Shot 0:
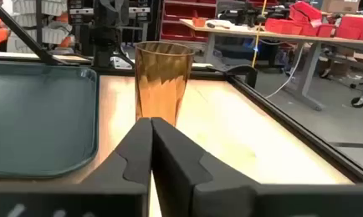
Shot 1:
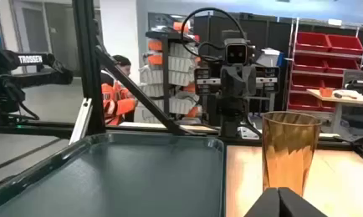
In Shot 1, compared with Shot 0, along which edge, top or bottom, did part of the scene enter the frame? top
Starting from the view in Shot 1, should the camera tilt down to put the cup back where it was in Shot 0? yes
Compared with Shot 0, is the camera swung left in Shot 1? yes
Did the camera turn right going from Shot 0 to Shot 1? no
